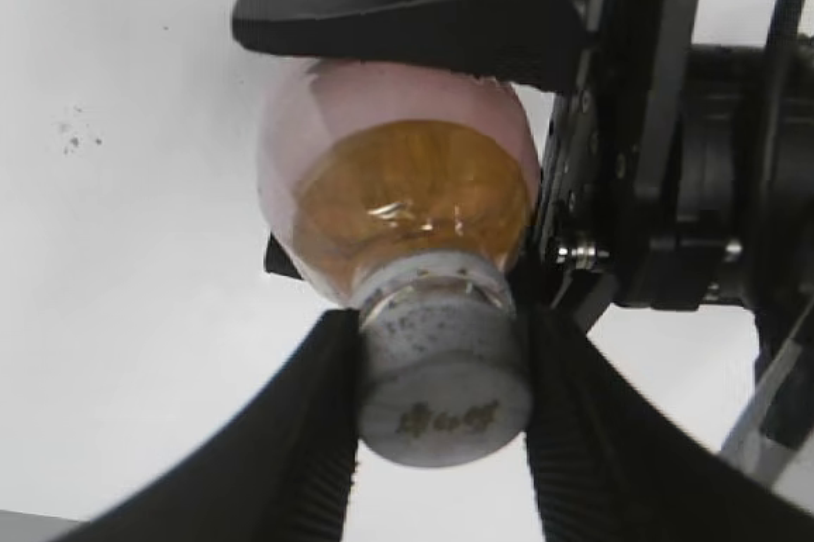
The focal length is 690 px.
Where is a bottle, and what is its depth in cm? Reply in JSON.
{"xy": [399, 169], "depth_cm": 12.8}
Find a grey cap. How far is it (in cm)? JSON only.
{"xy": [445, 399], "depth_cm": 10.6}
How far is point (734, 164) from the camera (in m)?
0.144
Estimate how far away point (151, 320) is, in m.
0.369
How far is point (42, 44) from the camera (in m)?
0.277
